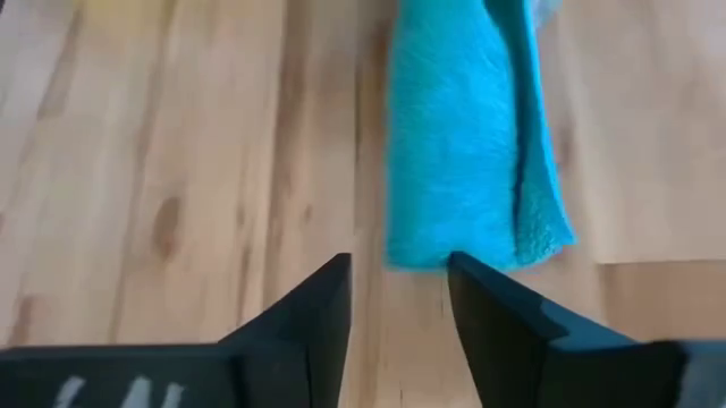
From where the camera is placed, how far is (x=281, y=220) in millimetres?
169

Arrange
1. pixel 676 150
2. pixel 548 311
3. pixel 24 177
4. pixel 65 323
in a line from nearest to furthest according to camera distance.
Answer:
pixel 548 311 → pixel 676 150 → pixel 65 323 → pixel 24 177

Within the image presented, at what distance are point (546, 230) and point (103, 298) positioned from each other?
224mm

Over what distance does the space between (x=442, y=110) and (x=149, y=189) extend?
0.174 metres

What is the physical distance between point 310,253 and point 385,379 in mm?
59

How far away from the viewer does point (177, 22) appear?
0.790 ft

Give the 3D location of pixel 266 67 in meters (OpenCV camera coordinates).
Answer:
(-0.055, -0.075, 0.199)

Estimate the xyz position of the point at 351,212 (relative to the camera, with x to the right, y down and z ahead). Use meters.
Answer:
(-0.007, 0.003, 0.157)

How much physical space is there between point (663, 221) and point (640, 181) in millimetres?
14

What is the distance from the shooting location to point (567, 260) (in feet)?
0.402

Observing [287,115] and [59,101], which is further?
[59,101]

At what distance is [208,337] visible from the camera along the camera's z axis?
6.62 inches

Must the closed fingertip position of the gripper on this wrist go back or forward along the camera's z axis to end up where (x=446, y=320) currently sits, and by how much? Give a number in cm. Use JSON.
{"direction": "forward", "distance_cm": 2.3}

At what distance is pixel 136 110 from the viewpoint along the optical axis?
23.3 cm

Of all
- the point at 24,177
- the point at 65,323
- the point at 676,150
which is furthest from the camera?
the point at 24,177

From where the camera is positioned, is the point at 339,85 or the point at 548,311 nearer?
the point at 548,311

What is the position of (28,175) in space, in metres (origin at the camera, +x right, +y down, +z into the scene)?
(-0.242, -0.022, 0.260)

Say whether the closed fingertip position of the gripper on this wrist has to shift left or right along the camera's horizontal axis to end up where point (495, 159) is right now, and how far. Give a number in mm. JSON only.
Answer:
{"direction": "right", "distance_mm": 32}

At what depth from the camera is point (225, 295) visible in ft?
0.560

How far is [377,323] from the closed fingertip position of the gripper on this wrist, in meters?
0.042

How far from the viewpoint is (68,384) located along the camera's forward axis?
1.40 inches

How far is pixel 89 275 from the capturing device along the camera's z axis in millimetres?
210

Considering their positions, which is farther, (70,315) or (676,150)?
(70,315)

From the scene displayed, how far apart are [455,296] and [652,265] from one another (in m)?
0.069

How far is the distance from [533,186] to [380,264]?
63 mm

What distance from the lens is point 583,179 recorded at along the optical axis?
0.418ft

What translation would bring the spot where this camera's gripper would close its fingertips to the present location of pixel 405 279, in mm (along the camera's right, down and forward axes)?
(4, 10, 32)
